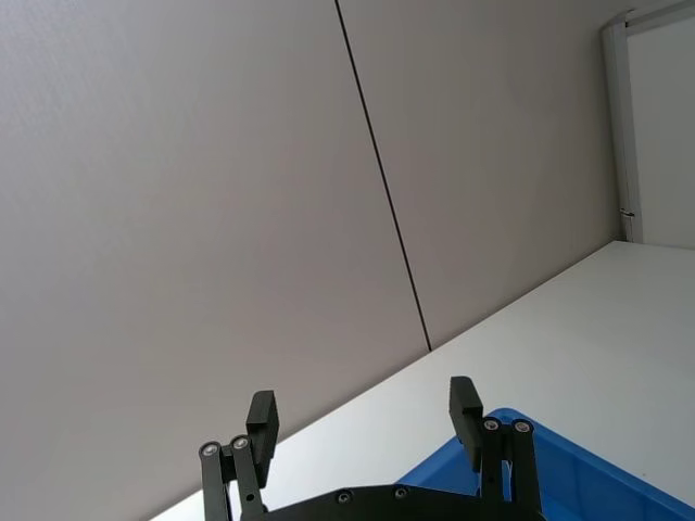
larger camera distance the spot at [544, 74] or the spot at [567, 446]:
the spot at [544, 74]
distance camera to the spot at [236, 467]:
5.8 inches
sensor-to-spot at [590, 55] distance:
26.7 inches
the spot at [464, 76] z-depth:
22.4 inches
